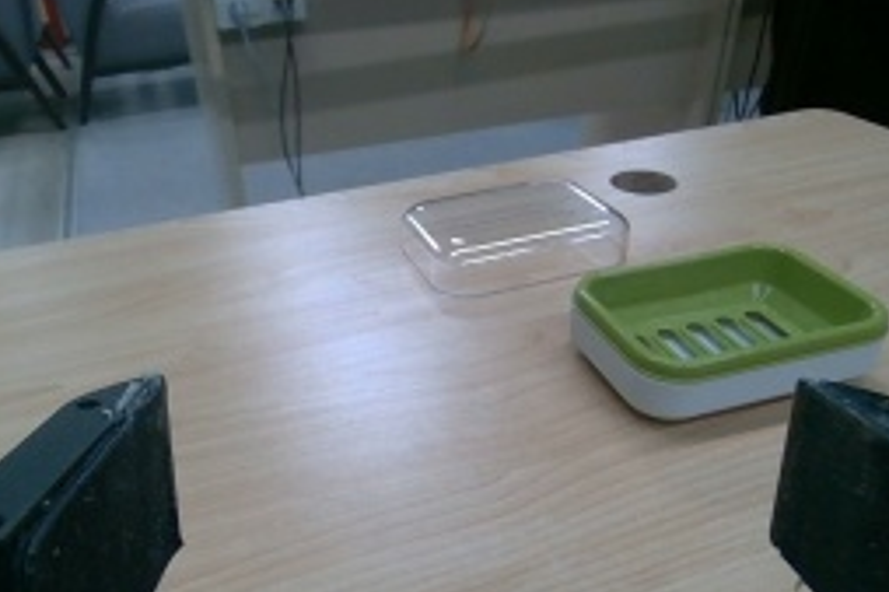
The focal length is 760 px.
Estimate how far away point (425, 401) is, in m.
0.374
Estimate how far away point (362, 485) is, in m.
0.329
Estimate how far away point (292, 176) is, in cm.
156.2
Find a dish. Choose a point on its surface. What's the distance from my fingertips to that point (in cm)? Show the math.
Where the fingertips would meet: at (467, 420), depth ≈ 11.2 cm
Dish: at (729, 327), depth ≈ 39.2 cm
Ahead = object depth - fingertip depth = 39.2 - 11.2 = 28.0 cm
Right of the fingertips ≈ 16.1 cm
Down from the fingertips ≈ -4.3 cm
Straight-line distance = √(ahead² + right² + down²) = √(28.0² + 16.1² + (-4.3)²) = 32.6 cm
